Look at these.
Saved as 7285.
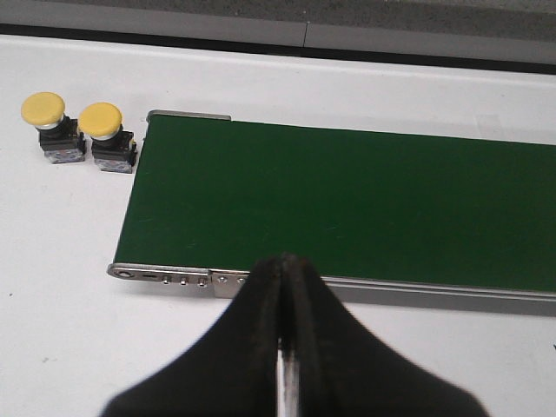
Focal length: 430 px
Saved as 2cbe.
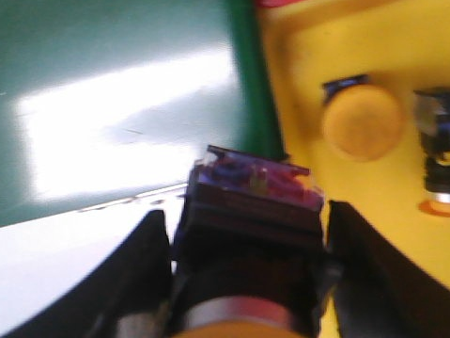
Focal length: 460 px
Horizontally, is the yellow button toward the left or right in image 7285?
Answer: left
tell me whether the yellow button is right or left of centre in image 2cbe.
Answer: right
